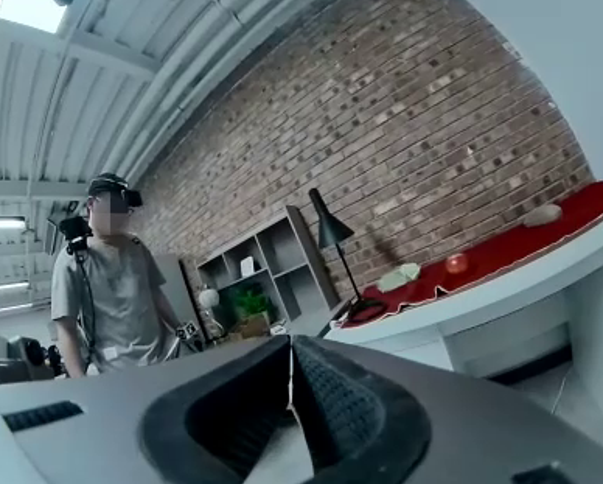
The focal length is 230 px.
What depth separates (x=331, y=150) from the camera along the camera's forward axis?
1.22 m

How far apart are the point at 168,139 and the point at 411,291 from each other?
2.29 meters

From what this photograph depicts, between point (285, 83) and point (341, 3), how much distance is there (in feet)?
2.10

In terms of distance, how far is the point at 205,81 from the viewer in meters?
1.44

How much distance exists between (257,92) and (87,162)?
224.4 cm

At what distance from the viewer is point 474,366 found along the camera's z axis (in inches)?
35.15

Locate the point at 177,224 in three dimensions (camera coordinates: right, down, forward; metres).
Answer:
(-1.103, -0.139, 1.940)

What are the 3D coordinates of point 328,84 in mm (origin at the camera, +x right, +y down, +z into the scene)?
(164, -891, 1167)

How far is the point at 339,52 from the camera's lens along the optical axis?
1103 millimetres

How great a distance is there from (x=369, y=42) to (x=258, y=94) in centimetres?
77.6

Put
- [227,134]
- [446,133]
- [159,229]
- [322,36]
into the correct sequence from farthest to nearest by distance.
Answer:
[159,229], [227,134], [322,36], [446,133]

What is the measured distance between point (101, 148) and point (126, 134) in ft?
2.71

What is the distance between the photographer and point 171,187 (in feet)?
6.36

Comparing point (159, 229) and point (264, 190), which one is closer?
point (264, 190)

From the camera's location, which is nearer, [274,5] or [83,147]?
[274,5]

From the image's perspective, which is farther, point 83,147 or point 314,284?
point 83,147

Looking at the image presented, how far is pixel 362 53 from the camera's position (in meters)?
1.05

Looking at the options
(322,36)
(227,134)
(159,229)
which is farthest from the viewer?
(159,229)

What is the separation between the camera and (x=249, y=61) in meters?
1.39

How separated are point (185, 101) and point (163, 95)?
191 millimetres

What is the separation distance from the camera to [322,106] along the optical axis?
47.47 inches

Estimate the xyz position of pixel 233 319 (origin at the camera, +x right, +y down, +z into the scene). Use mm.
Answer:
(-473, 557, 1606)

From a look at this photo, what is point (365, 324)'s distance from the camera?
701mm
